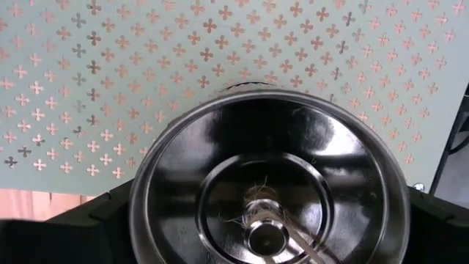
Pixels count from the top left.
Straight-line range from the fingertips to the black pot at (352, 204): 4 cm.
